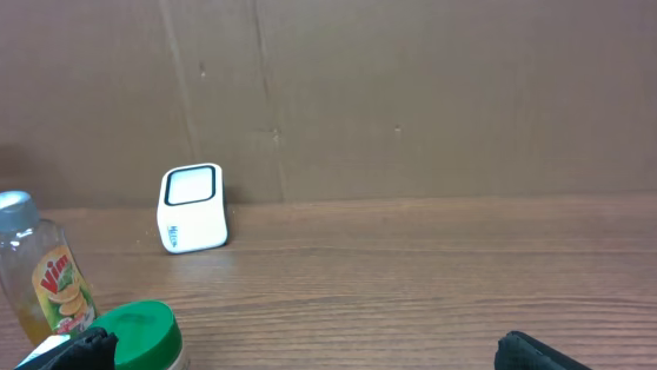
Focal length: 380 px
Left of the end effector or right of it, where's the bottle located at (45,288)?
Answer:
left
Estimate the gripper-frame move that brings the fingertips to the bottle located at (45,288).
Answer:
left: 9.2in, then down: 4.9in, then forward: 7.6in
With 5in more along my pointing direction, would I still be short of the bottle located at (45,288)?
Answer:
yes
